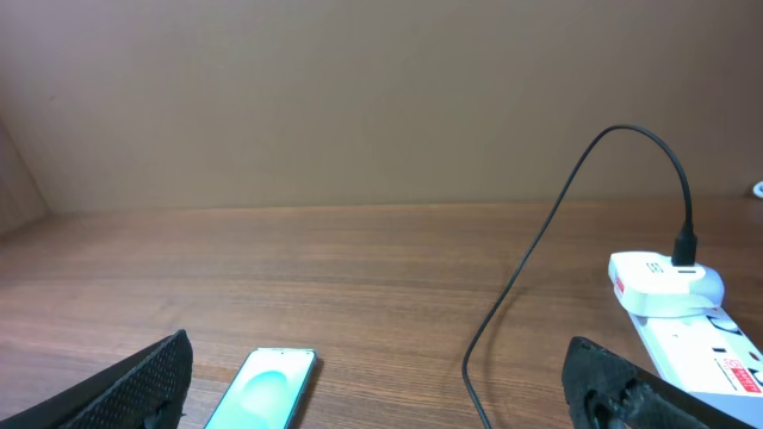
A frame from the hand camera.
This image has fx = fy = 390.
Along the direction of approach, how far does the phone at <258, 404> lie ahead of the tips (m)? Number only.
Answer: 0.143
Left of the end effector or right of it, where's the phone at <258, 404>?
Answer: left
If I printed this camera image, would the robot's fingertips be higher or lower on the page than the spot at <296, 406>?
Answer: higher
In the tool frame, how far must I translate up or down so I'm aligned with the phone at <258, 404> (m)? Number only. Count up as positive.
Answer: -0.195
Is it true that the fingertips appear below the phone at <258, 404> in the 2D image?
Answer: no
